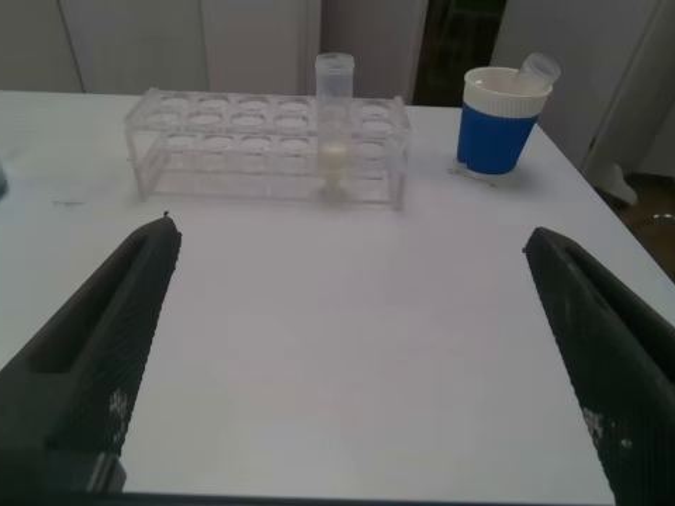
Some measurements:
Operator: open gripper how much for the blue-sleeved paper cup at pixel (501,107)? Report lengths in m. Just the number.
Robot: 0.063
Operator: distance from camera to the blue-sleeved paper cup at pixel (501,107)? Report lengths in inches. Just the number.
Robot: 15.9
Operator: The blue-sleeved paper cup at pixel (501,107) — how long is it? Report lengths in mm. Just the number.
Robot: 104
